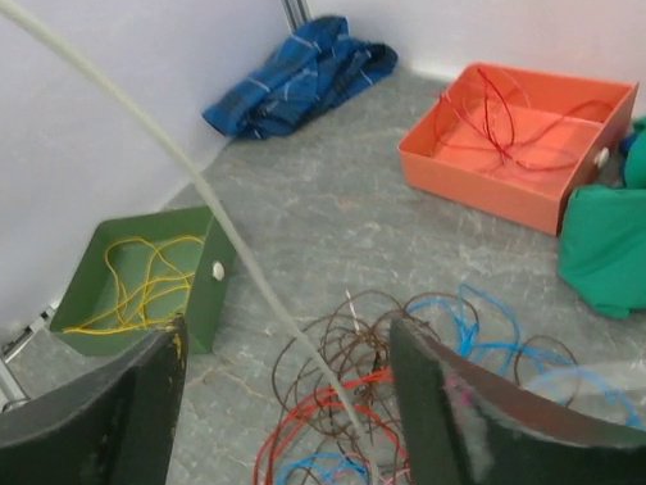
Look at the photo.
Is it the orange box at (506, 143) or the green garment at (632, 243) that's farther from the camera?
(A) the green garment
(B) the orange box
(B)
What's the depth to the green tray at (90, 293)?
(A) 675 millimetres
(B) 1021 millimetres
(A)
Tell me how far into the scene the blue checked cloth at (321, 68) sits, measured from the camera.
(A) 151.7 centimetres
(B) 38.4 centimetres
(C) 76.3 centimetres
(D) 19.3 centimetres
(C)
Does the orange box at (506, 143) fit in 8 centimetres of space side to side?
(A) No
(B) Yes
(A)
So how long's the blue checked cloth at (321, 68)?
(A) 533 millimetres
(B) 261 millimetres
(B)
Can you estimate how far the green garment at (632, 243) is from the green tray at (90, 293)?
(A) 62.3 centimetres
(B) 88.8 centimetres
(A)
